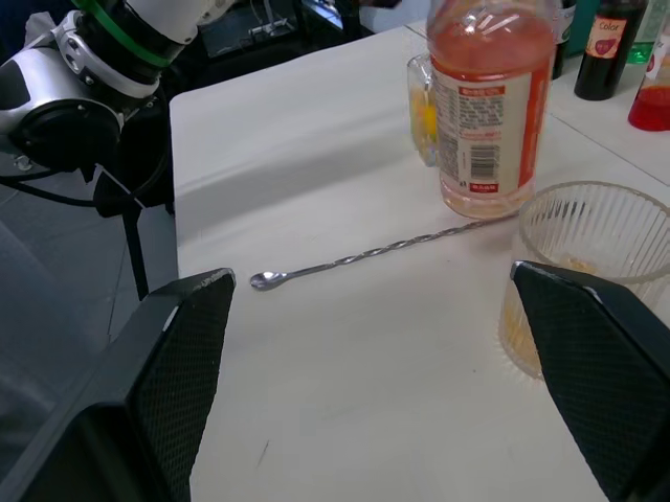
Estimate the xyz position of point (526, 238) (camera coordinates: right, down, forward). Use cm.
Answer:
(9.1, -0.4, 19.5)

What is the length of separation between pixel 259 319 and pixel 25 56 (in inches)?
9.28

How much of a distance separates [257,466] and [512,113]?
0.806 ft

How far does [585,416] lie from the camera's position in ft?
0.243

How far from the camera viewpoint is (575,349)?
7.6cm

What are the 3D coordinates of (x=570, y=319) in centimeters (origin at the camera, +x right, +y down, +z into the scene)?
(4.5, 1.4, 7.8)

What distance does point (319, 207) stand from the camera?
1.219ft

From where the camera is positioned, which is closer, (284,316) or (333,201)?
(284,316)

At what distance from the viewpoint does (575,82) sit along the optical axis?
17.72 inches

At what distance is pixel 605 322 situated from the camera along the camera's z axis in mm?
68

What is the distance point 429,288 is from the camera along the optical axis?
290 mm

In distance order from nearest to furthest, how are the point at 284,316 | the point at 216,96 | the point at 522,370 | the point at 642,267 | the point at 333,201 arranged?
1. the point at 642,267
2. the point at 522,370
3. the point at 284,316
4. the point at 333,201
5. the point at 216,96

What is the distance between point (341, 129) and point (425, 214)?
6.67 inches

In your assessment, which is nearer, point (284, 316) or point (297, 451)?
point (297, 451)

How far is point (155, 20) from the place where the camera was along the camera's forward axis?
257 millimetres

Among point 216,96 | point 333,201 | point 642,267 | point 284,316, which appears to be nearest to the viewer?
point 642,267

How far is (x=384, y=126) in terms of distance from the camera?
448mm

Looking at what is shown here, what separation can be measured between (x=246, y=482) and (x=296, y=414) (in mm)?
44

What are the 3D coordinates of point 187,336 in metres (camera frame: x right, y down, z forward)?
(-0.026, 0.016, 0.072)

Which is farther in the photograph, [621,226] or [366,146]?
[366,146]

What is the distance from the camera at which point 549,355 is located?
0.087m

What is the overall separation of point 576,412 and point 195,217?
0.366m

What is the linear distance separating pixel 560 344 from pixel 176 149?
0.483 metres
